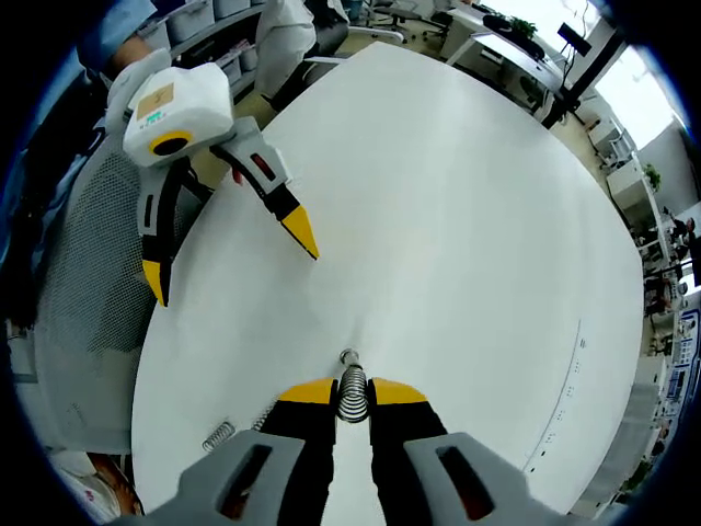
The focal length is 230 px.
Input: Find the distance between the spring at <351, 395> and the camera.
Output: Looks like 97 millimeters.
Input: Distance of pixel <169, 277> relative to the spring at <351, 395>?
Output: approx 187 millimeters
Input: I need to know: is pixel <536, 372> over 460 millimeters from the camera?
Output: no
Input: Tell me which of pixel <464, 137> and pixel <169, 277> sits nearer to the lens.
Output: It's pixel <169, 277>.
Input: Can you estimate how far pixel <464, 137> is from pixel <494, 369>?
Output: Roughly 329 millimeters.
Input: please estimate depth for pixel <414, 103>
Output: Close to 290 millimeters.
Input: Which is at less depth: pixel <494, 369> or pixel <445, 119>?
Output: Should be pixel <494, 369>.
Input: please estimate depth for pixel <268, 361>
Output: Estimated at 200 millimeters.
